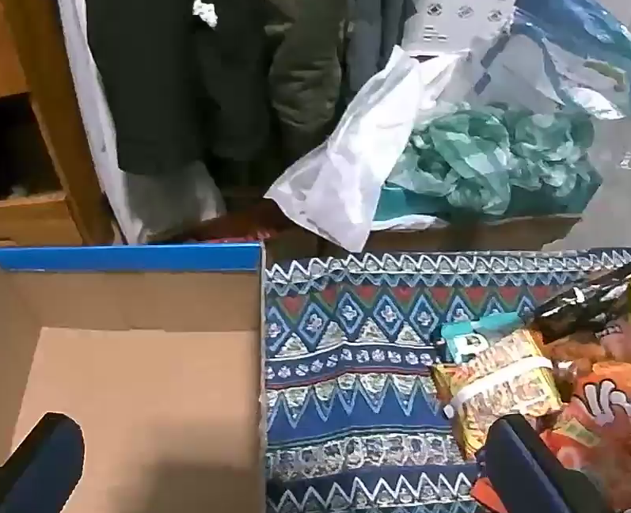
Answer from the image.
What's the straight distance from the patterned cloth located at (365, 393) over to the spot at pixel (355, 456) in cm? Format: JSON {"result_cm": 5.2}
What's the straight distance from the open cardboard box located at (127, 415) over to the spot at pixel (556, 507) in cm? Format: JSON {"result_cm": 36.1}
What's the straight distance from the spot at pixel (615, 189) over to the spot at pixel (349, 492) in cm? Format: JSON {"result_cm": 125.7}
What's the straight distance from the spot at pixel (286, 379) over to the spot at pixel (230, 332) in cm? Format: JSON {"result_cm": 6.6}
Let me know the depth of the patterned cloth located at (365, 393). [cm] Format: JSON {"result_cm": 36.1}
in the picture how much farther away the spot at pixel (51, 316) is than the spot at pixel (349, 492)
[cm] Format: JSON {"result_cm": 7.9}
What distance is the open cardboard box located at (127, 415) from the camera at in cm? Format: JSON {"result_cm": 36.1}
